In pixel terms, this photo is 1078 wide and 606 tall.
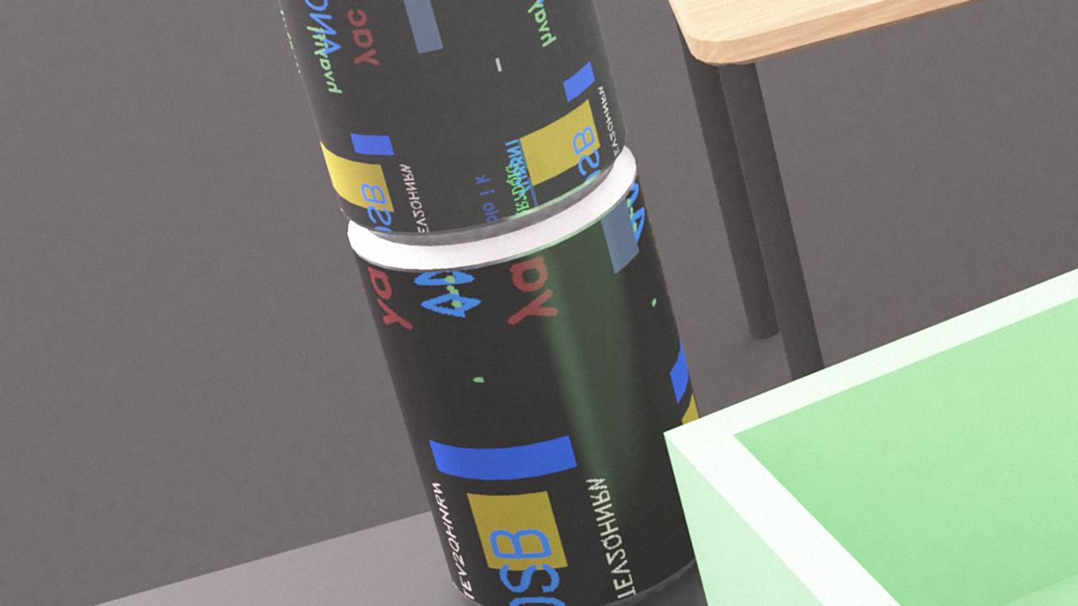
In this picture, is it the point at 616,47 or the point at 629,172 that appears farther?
the point at 616,47

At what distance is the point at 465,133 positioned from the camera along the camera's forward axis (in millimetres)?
722

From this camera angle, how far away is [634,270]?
756 millimetres

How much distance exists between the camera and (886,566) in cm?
72.4

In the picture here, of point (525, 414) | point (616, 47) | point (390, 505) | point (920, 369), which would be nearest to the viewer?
point (920, 369)

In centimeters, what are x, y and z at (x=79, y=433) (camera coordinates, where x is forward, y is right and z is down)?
(301.9, -45.1, 12.9)

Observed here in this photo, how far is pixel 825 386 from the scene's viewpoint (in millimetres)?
706

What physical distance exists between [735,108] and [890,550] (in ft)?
5.348

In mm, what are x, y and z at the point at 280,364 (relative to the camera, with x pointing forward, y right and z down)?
(3048, -256, 61)

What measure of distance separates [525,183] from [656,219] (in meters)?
2.407

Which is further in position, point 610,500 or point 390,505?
point 390,505

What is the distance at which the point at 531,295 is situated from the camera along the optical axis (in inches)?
29.13

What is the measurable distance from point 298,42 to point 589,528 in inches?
5.60

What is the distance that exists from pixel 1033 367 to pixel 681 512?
109 millimetres

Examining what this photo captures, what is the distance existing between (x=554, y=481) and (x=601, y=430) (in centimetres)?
1.8

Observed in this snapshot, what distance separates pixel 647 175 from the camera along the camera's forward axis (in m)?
3.234

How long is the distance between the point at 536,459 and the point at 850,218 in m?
2.294

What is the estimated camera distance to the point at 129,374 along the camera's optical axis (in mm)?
3109

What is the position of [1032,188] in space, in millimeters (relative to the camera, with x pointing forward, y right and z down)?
(2990, 479, -111)

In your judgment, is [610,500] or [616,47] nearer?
[610,500]

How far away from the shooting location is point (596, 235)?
74.3 centimetres

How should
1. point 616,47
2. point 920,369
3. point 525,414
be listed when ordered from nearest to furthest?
point 920,369 → point 525,414 → point 616,47

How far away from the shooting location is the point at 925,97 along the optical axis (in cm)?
323.9
